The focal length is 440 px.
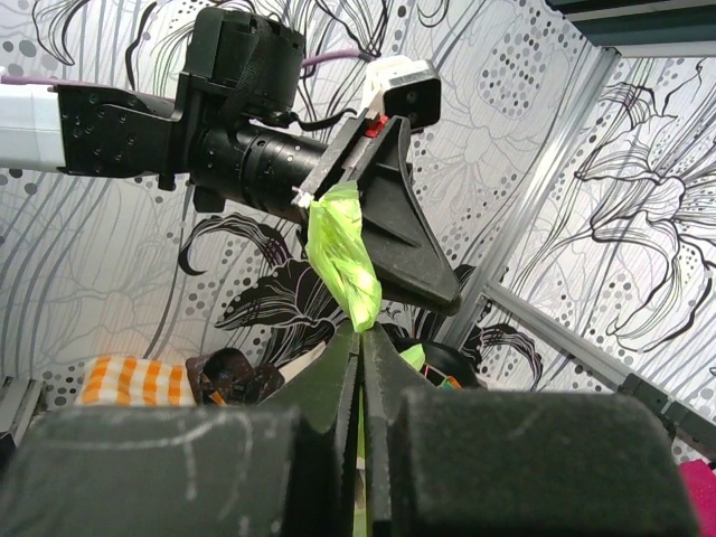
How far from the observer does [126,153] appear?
28.0 cm

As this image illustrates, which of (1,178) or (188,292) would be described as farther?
(188,292)

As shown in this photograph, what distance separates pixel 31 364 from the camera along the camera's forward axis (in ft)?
2.30

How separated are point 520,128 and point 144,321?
2.612 feet

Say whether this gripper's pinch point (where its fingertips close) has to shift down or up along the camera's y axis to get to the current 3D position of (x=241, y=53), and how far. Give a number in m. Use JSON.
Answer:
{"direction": "up", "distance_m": 0.151}

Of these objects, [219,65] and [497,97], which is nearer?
[219,65]

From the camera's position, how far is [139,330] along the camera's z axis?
748mm

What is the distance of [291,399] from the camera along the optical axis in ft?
0.27

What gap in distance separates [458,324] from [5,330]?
2.773ft

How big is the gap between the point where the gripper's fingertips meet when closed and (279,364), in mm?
780

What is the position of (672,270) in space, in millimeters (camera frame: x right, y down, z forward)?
(494, -7, 677)

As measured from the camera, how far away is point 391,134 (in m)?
0.24

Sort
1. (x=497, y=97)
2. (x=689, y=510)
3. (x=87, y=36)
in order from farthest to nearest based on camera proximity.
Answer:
1. (x=497, y=97)
2. (x=87, y=36)
3. (x=689, y=510)

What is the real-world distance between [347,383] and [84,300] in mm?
744

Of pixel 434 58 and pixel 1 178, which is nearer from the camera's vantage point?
pixel 1 178

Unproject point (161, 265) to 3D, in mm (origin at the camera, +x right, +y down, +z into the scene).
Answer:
(-328, -15, 716)

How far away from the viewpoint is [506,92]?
32.21 inches

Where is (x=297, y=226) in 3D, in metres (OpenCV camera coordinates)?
(-0.112, -0.086, 0.778)

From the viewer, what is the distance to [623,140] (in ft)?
2.63

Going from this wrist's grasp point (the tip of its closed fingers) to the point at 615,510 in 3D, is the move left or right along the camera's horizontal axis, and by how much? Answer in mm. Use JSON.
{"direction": "right", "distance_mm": 18}

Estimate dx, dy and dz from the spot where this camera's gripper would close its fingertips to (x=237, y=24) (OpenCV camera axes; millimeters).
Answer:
(-71, -165, 103)

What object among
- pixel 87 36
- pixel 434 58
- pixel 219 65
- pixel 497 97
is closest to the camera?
pixel 219 65

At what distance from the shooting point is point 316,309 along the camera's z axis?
0.87 m

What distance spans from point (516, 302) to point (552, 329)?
0.330ft

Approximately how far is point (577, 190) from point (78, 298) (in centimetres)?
91.9

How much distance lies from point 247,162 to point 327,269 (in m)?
0.15

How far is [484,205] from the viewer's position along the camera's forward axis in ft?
3.00
